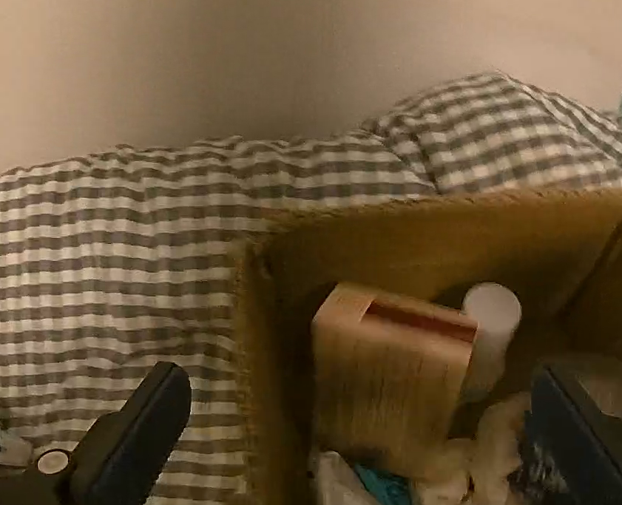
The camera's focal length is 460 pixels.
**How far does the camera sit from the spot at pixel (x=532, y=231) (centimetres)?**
Depth: 22.0 cm.

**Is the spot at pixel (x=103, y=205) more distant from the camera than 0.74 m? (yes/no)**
no

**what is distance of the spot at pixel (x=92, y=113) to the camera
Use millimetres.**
Looks like 363 mm.

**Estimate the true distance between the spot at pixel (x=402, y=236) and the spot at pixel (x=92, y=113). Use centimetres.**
They're about 30.3 cm apart.

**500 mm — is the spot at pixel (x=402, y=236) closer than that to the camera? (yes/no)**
yes

